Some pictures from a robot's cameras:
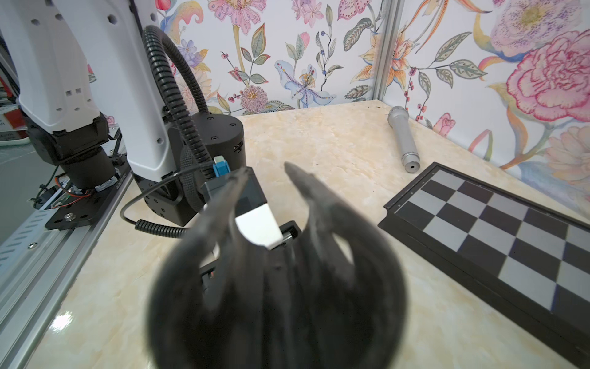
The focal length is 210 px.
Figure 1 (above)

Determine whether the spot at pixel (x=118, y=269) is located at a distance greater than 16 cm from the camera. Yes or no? Yes
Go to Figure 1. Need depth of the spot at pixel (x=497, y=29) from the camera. 39.4 cm
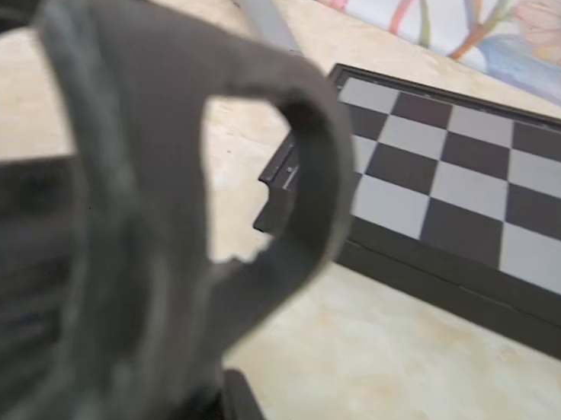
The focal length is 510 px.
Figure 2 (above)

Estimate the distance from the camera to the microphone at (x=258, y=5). 50.1 cm
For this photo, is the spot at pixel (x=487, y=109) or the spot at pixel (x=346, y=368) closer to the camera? The spot at pixel (x=346, y=368)
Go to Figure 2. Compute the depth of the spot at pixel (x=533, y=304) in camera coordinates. 29.4 cm
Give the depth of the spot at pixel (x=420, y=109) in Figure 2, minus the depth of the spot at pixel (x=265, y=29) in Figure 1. -20.1 cm
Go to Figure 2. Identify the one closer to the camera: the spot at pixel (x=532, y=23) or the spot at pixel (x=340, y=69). The spot at pixel (x=340, y=69)
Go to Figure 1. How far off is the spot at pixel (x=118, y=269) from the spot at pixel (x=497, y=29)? 73.7 cm
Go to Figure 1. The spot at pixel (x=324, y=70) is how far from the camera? 67.5 cm
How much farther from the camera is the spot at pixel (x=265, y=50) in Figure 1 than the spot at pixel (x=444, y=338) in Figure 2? 30.5 cm
